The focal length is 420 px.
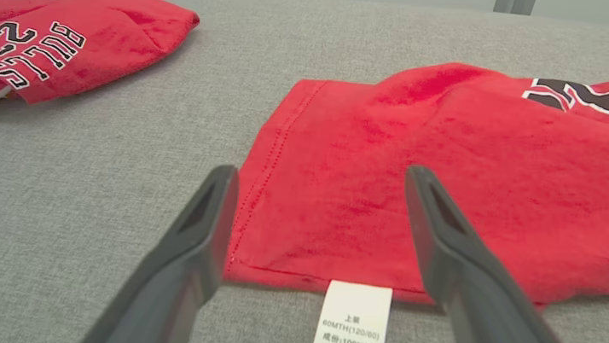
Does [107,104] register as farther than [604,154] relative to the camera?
Yes

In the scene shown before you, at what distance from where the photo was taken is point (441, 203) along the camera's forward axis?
92 millimetres

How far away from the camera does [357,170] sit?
0.197 meters

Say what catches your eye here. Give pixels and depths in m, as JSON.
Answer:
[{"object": "white label", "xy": [352, 324], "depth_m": 0.162}]

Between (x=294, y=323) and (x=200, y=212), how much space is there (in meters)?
0.103

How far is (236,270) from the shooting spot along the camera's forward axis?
18.6 cm

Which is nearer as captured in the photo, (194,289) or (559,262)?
(194,289)

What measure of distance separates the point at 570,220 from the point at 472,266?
0.437 ft

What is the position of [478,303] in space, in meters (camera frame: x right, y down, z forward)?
(0.030, 0.023, 0.072)

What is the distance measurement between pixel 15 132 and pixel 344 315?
0.234 m

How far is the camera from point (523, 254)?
0.570 ft

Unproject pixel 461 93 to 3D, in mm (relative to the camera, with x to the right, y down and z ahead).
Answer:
(79, -39, 207)

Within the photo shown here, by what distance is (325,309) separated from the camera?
0.167 meters

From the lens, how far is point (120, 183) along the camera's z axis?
22.6cm

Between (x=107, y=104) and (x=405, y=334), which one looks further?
(x=107, y=104)

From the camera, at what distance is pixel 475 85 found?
0.217 metres

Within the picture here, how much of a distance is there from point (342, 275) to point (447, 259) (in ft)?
0.339

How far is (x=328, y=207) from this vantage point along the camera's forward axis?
0.191m
